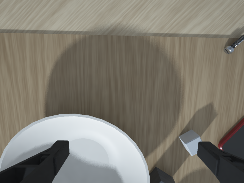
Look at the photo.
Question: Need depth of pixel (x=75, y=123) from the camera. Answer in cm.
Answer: Depth: 19.2 cm.

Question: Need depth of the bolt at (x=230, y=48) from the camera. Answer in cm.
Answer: Depth: 18.7 cm.

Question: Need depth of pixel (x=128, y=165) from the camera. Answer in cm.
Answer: Depth: 20.5 cm.

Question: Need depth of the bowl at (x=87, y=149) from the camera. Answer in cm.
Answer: Depth: 21.4 cm.

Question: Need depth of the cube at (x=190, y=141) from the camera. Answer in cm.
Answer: Depth: 19.6 cm.

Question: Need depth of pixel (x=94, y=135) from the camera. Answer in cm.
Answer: Depth: 20.9 cm.

